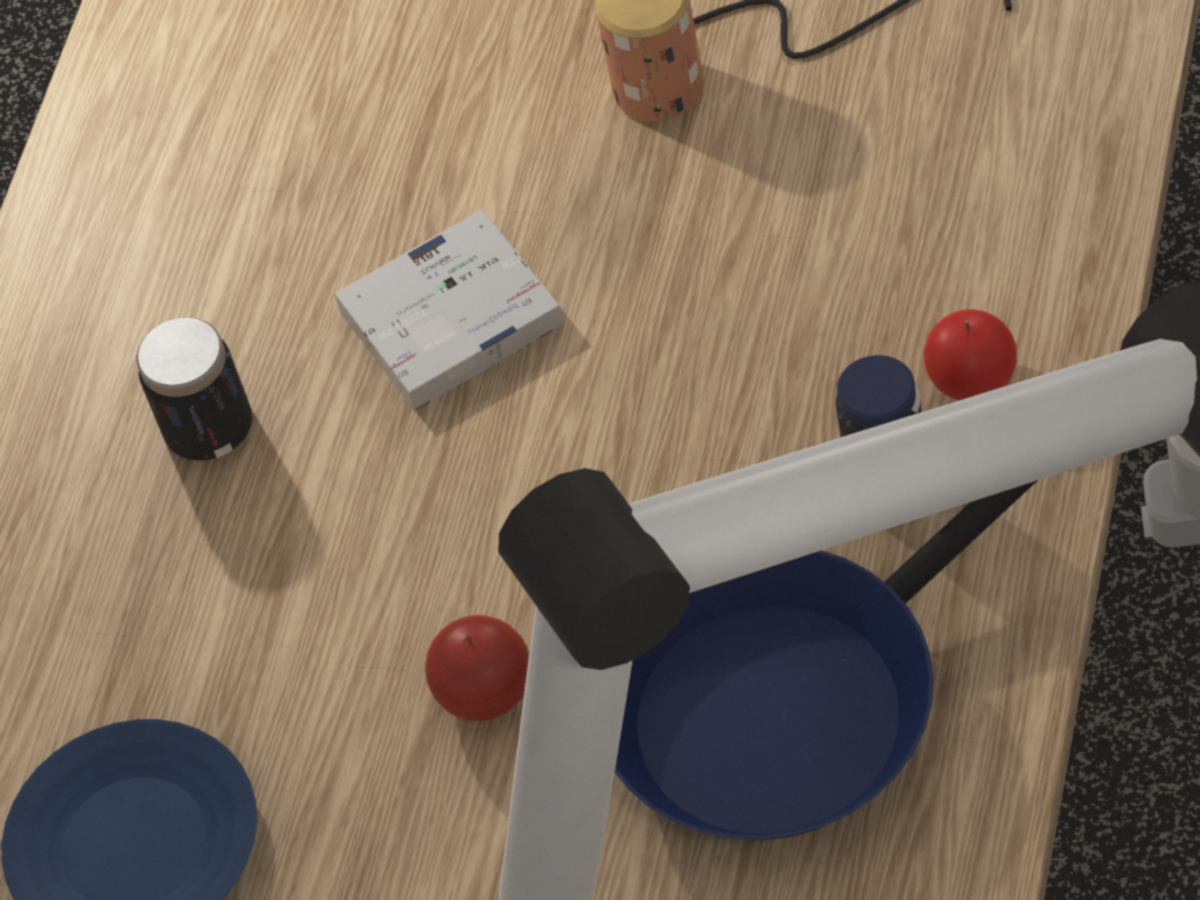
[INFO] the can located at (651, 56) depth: 2.85 m
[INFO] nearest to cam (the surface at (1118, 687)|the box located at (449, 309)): the box located at (449, 309)
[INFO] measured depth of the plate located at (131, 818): 2.61 m
